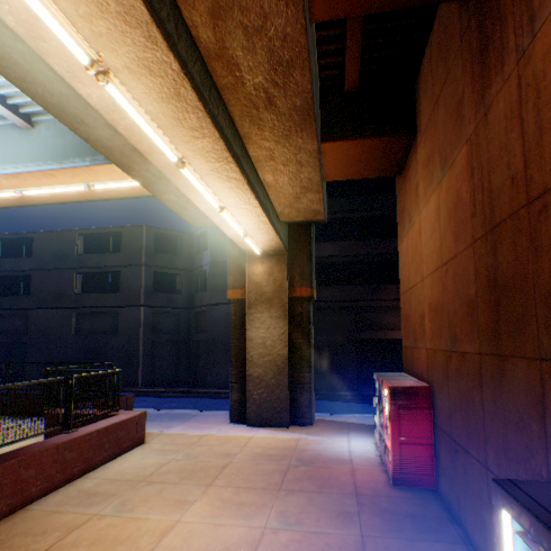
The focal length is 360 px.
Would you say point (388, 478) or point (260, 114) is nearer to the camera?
point (260, 114)

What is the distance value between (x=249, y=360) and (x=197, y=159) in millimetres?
7931

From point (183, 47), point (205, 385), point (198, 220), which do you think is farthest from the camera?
point (205, 385)

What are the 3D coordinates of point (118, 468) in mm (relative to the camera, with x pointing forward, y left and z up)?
(8192, 3731, -4603)

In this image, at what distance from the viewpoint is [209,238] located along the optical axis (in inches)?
1036

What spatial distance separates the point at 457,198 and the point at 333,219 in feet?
63.3

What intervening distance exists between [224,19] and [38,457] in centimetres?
789

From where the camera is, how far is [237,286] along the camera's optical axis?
1353 centimetres

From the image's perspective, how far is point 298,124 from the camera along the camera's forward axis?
665 cm

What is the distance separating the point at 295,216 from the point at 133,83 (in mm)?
7055

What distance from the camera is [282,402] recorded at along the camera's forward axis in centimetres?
1217

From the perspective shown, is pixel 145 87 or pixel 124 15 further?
pixel 145 87

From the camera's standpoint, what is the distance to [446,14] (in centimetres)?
624

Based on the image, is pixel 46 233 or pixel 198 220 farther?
pixel 46 233

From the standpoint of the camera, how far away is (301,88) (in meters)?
5.75

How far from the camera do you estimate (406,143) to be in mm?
8877

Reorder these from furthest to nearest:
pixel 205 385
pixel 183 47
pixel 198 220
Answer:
pixel 205 385
pixel 198 220
pixel 183 47

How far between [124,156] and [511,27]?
6.73 meters

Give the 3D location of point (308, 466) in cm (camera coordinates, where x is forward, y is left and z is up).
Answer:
(824, -79, -458)

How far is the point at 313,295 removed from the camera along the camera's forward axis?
1320cm

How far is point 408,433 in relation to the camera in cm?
720

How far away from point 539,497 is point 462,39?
233 inches

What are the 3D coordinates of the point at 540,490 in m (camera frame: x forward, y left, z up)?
(2.17, -1.68, -1.37)
